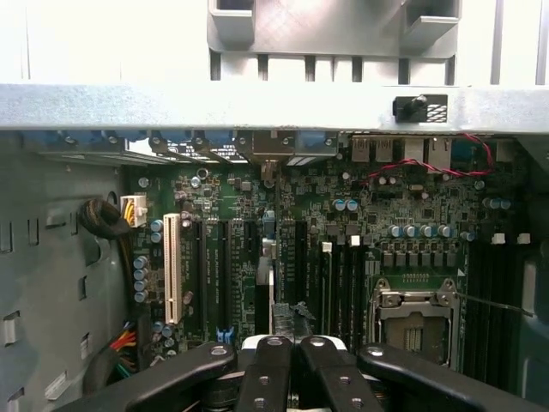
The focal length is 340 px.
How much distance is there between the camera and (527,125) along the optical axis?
4.75 inches

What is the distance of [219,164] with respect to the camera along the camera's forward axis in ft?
0.883

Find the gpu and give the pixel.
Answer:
[273, 287]

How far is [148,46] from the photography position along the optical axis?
0.918 ft

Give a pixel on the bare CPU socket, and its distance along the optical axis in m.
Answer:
[412, 313], 0.278 m

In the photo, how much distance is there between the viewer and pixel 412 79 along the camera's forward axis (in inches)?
11.16

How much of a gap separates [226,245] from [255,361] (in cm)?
18.1

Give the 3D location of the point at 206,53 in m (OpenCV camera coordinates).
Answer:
(-0.057, -0.131, 0.281)

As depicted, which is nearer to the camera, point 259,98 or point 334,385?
point 334,385

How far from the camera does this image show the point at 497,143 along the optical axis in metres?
0.247

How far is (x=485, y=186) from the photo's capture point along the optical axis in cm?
27.4

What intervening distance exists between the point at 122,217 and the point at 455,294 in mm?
269

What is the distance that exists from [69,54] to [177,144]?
19.2 centimetres

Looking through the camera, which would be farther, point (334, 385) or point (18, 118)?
point (18, 118)

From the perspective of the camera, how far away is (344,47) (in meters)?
0.280

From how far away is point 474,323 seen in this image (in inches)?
11.07

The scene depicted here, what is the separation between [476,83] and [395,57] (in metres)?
0.074

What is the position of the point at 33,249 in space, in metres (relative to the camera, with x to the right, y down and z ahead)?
(-0.122, 0.020, 0.170)
